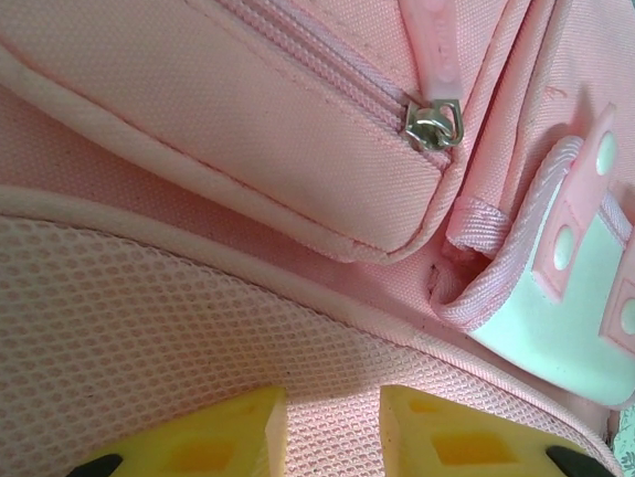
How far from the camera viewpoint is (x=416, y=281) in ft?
0.366

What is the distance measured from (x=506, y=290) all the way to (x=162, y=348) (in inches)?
3.29

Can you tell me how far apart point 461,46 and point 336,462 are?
9.9cm

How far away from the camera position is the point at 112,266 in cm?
7.1

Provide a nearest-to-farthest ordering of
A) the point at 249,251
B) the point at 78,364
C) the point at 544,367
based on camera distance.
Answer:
the point at 78,364
the point at 249,251
the point at 544,367

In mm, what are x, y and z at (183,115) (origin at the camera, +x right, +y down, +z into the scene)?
(-22, -21, 73)

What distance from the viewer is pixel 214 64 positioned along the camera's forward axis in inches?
2.95

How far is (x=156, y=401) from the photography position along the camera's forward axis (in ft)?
0.244

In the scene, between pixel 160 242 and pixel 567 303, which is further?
pixel 567 303

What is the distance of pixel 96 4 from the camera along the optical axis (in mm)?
69

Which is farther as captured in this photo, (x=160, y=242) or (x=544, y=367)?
(x=544, y=367)

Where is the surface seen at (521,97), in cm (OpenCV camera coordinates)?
(5.3, -3.6, 11.0)

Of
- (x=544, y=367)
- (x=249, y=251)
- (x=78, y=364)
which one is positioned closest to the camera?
(x=78, y=364)

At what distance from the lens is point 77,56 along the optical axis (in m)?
0.067

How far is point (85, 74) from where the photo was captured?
67mm

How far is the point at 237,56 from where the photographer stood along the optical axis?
7.8cm

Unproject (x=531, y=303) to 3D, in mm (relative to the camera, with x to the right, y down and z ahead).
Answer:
(60, 18, 118)

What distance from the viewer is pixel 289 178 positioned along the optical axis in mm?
84

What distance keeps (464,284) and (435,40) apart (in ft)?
0.199

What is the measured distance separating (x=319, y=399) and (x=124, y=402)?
0.037 metres

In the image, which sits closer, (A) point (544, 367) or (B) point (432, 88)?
(B) point (432, 88)

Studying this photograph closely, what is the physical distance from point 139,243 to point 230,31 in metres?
0.041
